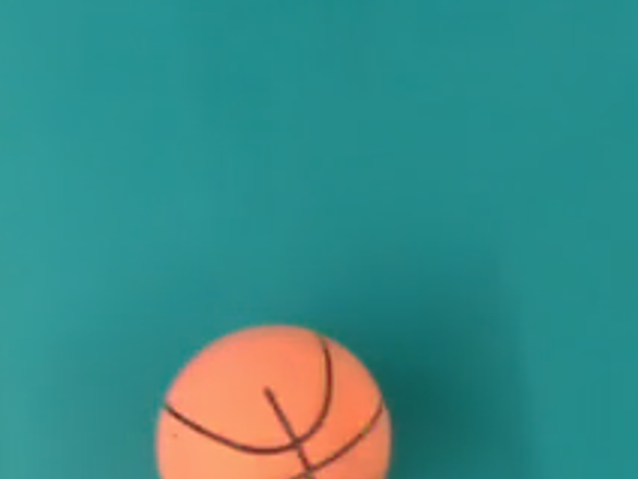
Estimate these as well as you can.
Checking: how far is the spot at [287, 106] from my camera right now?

About 40.1 centimeters

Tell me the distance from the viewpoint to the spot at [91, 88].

About 41.1 centimeters

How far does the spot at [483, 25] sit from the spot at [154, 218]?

About 11.1 centimeters

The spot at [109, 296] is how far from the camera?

About 40.7 centimeters

